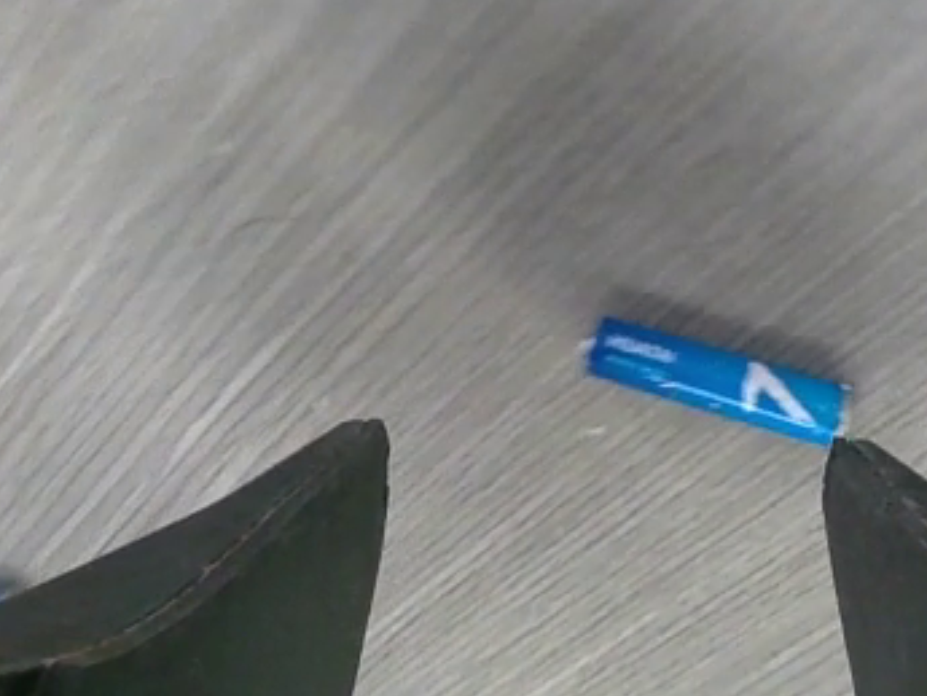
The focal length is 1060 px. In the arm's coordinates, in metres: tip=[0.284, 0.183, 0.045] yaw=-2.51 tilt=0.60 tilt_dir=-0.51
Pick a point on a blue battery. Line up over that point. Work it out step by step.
Blue battery: at (769, 396)
Spot straight below the gripper: (643, 401)
Offset right in the image: about 0.020 m
Offset up in the image: about 0.004 m
Image right, in the arm's axes = (cos(yaw), sin(yaw)) = (cos(-2.51), sin(-2.51)) = (-0.807, -0.590)
Image up, in the arm's axes = (-sin(yaw), cos(yaw)) = (0.590, -0.807)
Move = offset right * image right + offset up * image up = 0.020 * (-0.807, -0.590) + 0.004 * (0.590, -0.807) = (-0.014, -0.015) m
Goal = tip + move = (0.284, 0.183) + (-0.014, -0.015) = (0.270, 0.168) m
Distance to move = sqrt((-0.014)^2 + (-0.015)^2) = 0.021 m
Already lined up (within 0.02 m)? 0.021 >= 0.02, so no
